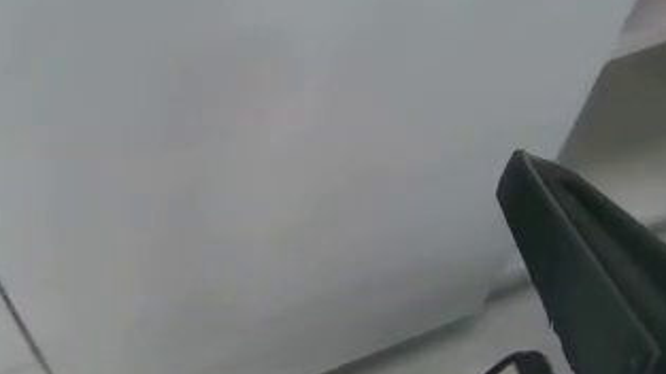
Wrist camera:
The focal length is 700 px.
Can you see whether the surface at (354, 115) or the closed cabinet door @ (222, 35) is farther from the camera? surface at (354, 115)
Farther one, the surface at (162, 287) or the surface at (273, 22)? surface at (162, 287)
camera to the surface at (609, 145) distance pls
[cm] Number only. 85.4
